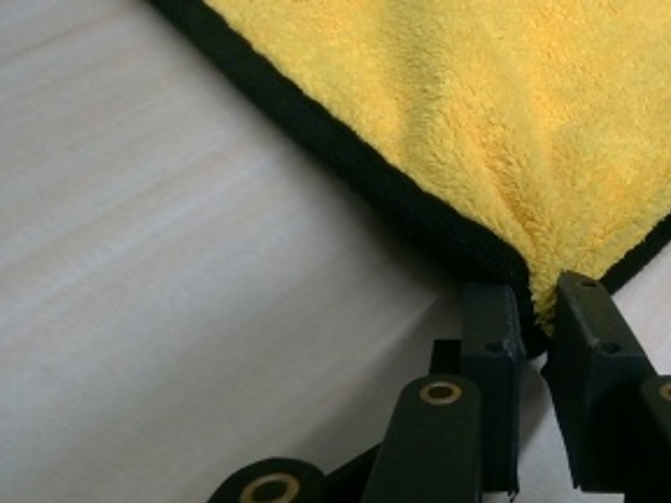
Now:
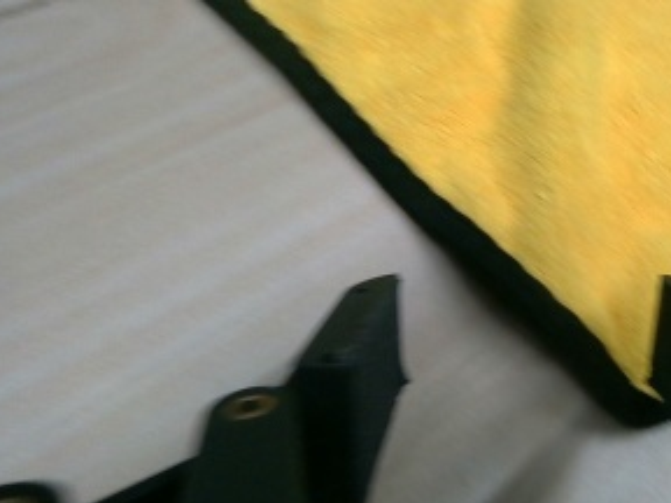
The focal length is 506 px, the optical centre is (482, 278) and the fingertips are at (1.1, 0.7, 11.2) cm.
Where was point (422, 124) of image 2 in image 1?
[297, 32]
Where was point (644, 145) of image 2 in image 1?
[553, 50]
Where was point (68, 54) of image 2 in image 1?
out of view
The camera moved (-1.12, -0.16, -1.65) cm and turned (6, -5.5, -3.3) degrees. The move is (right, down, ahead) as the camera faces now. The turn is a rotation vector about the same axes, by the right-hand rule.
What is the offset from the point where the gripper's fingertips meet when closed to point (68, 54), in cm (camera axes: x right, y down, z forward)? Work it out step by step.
Match in image 1: out of view, so can't triangulate
Depth ≈ 15.2 cm
Right of the camera ≈ -12.6 cm
Down from the camera ≈ -6.8 cm
From the fingertips = (right, down, depth) - fingertips = (-12.6, -6.8, 15.2) - (1.1, 0.7, 11.2) = (-13.7, -7.5, 4.0) cm
If I closed now, would that point be between the fingertips? no
